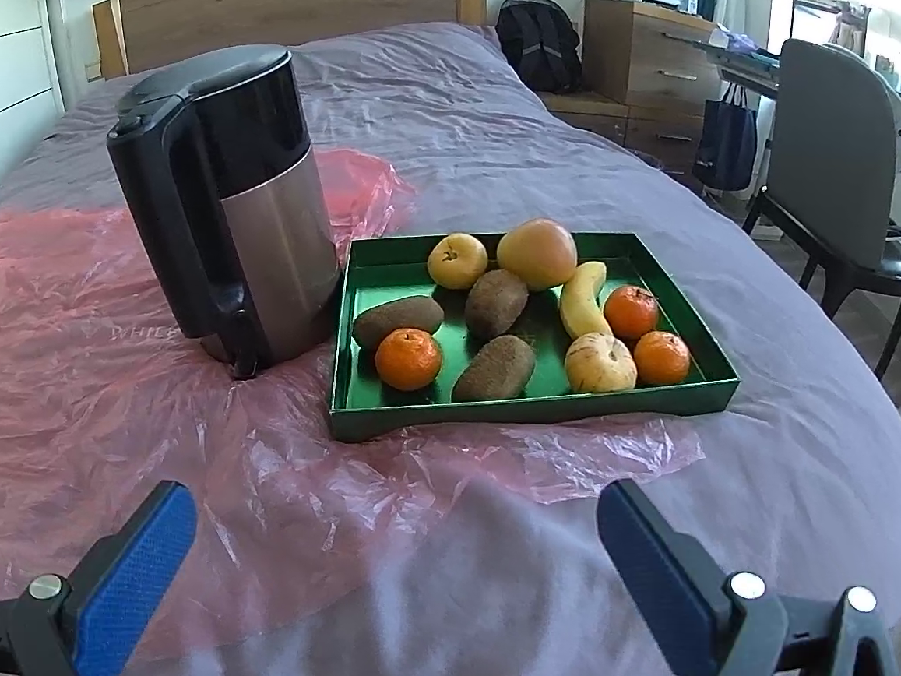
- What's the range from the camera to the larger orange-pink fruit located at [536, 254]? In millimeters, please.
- I'd say 388 mm.
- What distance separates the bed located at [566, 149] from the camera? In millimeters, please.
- About 761 mm.
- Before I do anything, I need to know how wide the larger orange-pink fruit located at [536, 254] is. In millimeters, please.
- Somewhere near 66 mm.
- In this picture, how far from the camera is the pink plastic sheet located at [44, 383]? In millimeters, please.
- It's 360 mm away.
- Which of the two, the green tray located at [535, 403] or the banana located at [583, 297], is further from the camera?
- The banana is more distant.
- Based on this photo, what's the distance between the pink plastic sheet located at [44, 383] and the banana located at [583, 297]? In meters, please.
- Close to 0.483 m.
